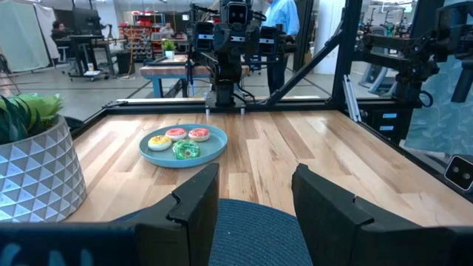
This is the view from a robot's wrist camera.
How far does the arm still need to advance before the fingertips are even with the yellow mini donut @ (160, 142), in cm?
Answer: 38.7 cm
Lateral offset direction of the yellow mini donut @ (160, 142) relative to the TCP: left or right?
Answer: left
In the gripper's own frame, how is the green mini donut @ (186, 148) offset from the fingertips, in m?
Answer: left: 0.118 m, then down: 0.140 m, then forward: 0.358 m
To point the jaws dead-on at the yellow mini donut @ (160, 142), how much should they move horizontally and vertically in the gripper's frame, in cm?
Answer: left: 18.2 cm, then down: 13.8 cm
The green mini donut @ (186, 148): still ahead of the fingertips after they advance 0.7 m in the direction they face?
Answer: no
